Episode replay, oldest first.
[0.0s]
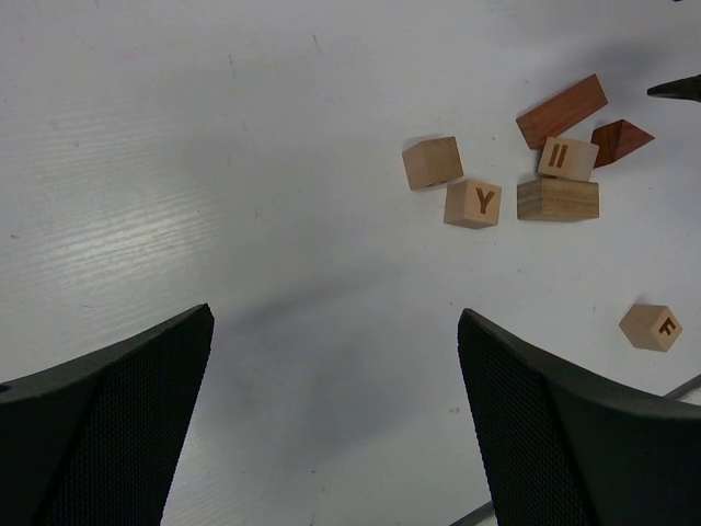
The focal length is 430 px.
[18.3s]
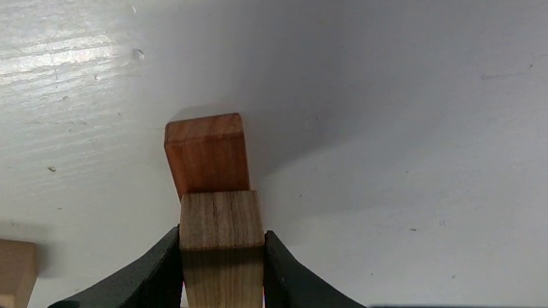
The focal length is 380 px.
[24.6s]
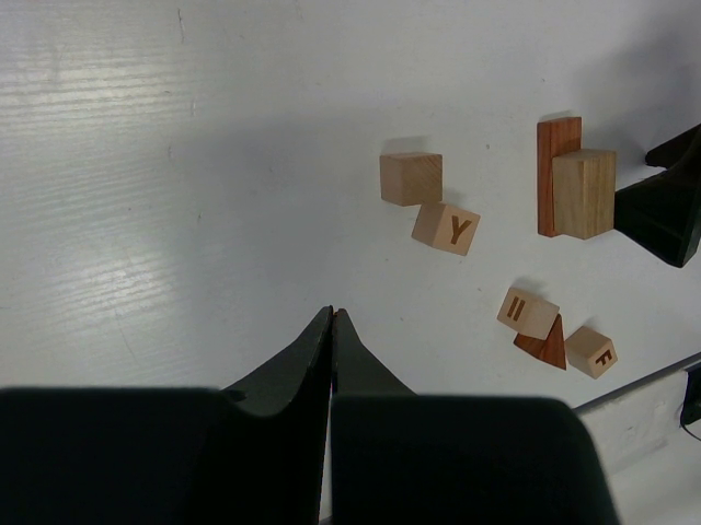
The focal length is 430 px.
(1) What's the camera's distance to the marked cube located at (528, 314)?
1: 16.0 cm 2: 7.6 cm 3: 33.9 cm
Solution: 3: 33.9 cm
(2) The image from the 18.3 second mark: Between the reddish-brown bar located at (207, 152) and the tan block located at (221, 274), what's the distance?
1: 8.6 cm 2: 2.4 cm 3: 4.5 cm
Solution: 3: 4.5 cm
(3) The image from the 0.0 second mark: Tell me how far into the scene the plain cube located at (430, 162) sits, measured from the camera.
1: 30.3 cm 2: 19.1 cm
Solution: 1: 30.3 cm
